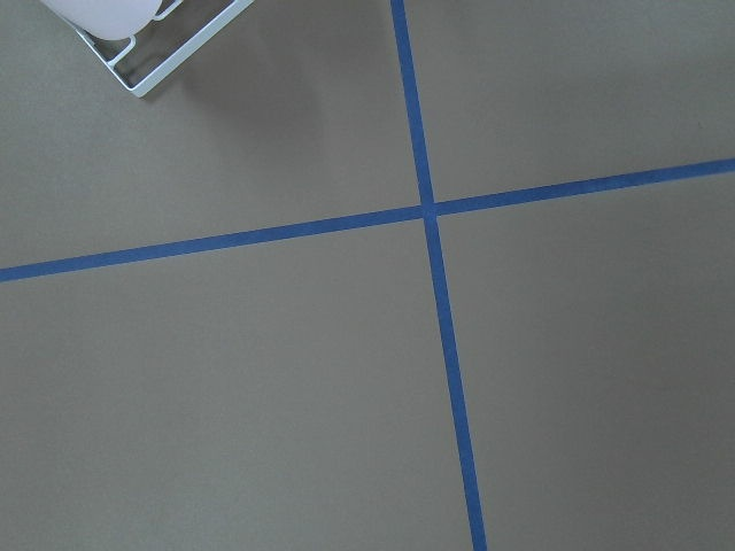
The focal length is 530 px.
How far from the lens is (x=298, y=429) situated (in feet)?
1.287

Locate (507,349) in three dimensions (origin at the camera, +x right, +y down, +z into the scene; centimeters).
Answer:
(10.1, 5.1, 38.7)

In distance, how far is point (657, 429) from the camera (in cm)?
38.2

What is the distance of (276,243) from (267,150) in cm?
7.0

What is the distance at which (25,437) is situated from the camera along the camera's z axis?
400mm

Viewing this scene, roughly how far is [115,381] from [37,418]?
66mm

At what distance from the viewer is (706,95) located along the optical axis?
1.266 ft

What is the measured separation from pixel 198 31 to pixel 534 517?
434mm

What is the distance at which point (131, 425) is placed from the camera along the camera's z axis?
1.303 ft

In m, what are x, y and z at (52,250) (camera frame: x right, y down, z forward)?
(-0.238, -0.021, 0.403)

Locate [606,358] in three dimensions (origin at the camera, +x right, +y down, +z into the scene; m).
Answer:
(0.172, 0.058, 0.384)

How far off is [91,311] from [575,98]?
15.43 inches

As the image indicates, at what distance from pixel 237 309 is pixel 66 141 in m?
0.183

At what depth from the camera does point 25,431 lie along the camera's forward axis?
0.400 m

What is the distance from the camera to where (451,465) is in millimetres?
387

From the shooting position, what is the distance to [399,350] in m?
0.390

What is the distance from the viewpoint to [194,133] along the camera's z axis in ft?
1.312

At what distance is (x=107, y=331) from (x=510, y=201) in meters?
0.314
